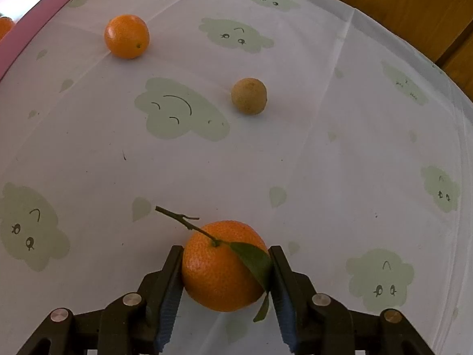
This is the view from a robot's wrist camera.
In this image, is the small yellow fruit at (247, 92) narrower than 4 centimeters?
Yes
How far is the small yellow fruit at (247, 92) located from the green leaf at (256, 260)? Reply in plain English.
I'd say 10.0 centimeters.
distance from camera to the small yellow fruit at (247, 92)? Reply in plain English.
Roughly 14.5 centimeters from the viewpoint.
